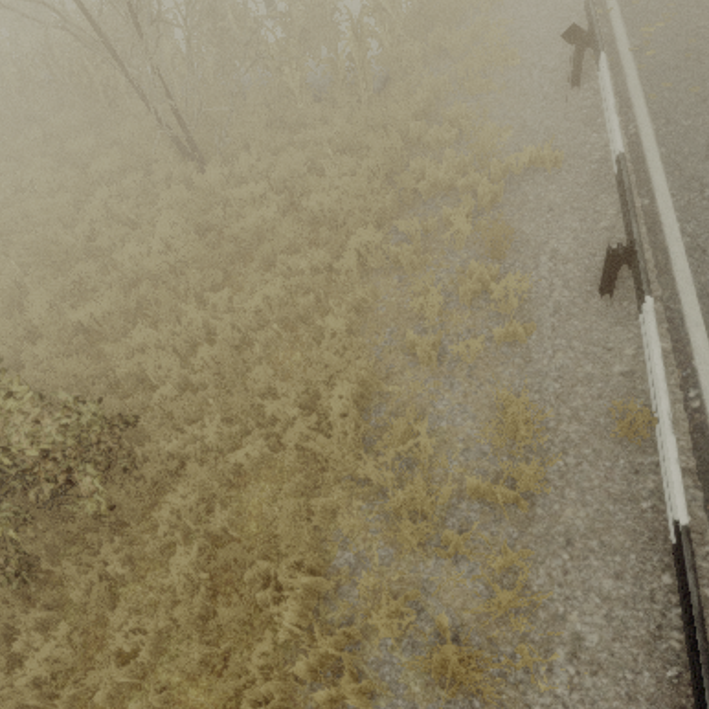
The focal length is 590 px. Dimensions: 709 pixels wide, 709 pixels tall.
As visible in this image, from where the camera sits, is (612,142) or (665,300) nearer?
(665,300)

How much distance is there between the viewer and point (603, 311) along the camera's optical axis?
7.38 meters

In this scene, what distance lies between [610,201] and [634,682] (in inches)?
246

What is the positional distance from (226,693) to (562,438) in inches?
169

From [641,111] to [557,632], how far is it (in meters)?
8.03

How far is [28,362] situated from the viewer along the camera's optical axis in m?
8.67

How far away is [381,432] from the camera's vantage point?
6.88m

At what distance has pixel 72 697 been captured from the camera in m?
5.59

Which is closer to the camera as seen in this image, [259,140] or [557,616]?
[557,616]

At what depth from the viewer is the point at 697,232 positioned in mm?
7676

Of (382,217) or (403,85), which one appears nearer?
(382,217)

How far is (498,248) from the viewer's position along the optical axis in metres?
8.15

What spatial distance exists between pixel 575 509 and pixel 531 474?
2.07 ft

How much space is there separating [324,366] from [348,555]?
2.55m

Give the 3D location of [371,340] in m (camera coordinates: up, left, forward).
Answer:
(0.16, -0.21, 7.68)

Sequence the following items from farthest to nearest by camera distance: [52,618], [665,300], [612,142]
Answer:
[612,142], [665,300], [52,618]

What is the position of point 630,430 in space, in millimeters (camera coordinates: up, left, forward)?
(-793, -2795, 6124)

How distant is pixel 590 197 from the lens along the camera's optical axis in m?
8.74

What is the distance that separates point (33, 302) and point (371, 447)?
652cm

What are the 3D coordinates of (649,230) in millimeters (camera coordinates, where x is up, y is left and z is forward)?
(1590, -3815, 8002)

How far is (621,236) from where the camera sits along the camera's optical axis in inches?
319

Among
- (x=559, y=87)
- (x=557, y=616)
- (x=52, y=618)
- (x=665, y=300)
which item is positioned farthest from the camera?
(x=559, y=87)

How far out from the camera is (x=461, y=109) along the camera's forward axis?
406 inches
